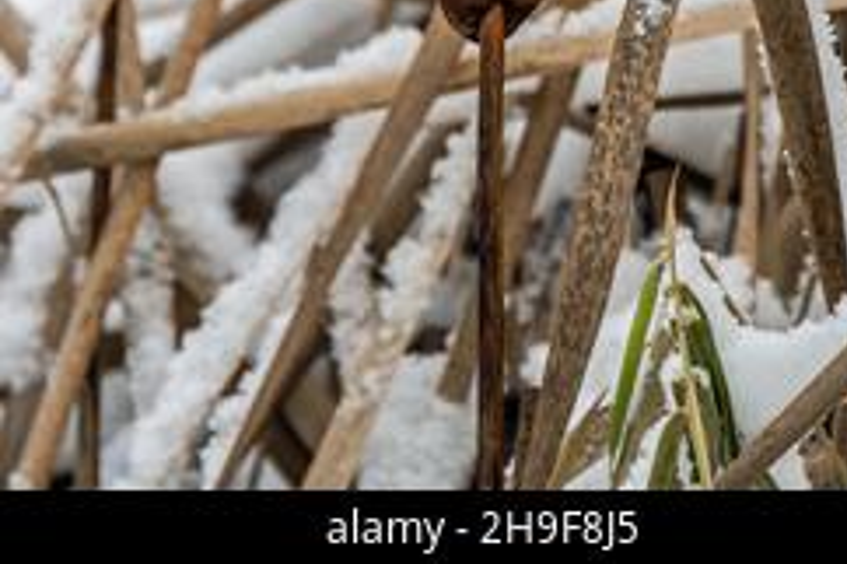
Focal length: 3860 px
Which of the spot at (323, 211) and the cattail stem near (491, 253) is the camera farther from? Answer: the spot at (323, 211)
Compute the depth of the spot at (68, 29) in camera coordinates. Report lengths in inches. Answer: 38 in
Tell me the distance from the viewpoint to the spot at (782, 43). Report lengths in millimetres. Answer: 813 mm
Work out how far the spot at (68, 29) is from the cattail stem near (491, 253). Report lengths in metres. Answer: 0.23 m
